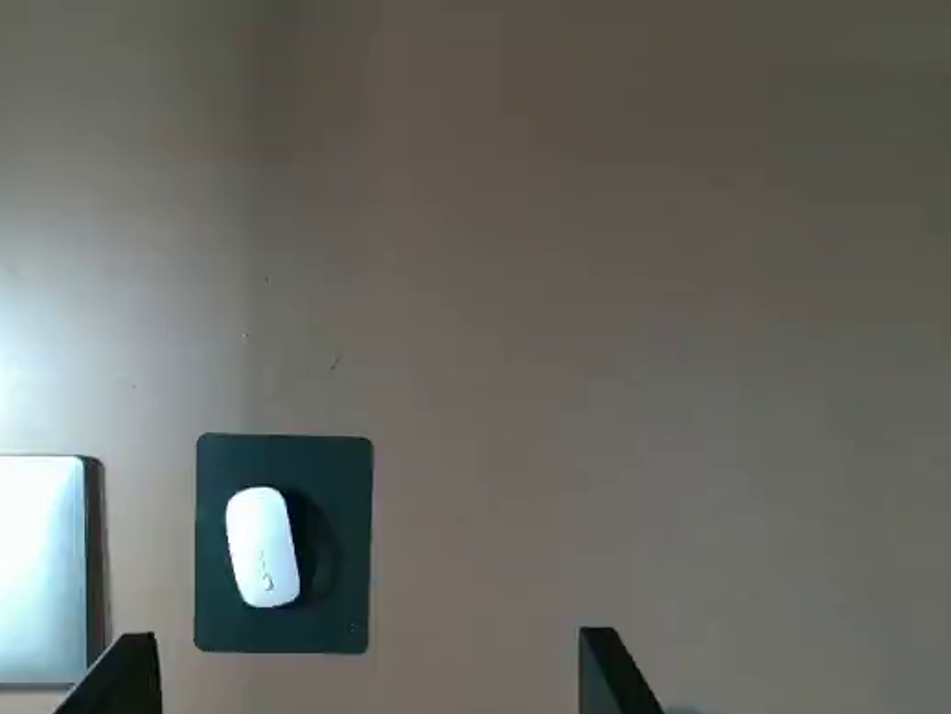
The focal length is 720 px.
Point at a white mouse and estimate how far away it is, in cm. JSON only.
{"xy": [262, 551], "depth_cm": 63.7}
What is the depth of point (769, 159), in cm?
66.4
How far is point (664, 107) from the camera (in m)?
0.659
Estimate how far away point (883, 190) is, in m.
0.669
